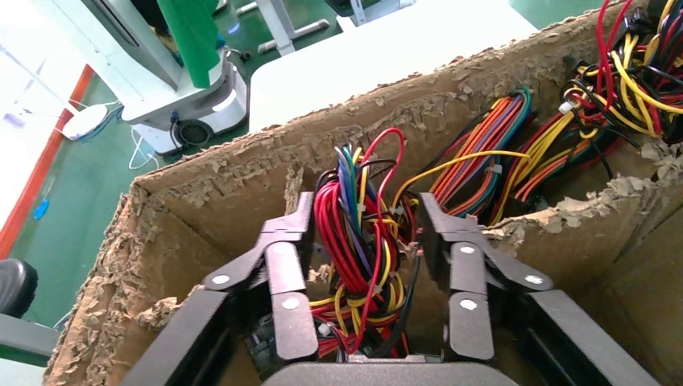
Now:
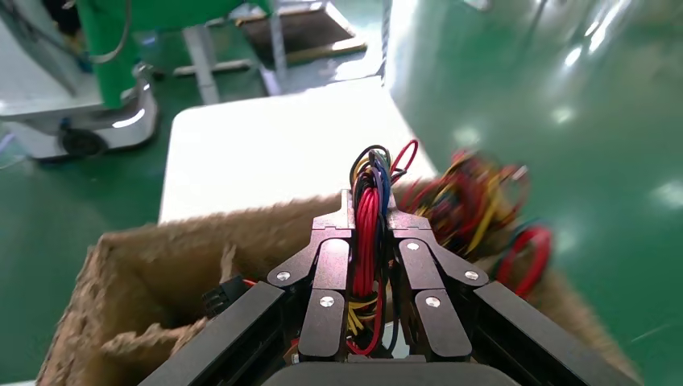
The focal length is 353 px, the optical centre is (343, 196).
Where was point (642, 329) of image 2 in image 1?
out of view
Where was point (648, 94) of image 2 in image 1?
out of view
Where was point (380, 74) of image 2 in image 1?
out of view
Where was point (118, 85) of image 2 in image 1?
[202, 64]
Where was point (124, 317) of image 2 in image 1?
[177, 278]
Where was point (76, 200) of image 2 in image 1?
hidden
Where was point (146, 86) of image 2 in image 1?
[234, 68]
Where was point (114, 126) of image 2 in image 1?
[213, 111]
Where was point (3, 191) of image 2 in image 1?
hidden
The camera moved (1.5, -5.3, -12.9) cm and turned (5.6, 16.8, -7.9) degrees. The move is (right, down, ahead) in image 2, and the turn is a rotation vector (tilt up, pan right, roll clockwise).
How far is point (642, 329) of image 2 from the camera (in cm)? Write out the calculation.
In image 1: out of view, so can't triangulate
Depth ≈ 122.0 cm
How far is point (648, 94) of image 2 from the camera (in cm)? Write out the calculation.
In image 1: out of view, so can't triangulate
Depth ≈ 223.4 cm
